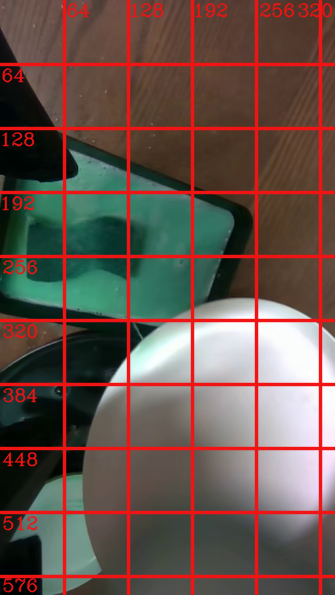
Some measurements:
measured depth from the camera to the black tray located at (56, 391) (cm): 39.8
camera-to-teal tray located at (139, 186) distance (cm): 34.3
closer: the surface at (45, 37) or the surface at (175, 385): surface at (175, 385)
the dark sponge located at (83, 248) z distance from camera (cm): 33.2
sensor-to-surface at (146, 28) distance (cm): 30.2
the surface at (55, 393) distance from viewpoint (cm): 39.8
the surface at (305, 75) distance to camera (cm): 36.4
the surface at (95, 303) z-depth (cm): 37.1
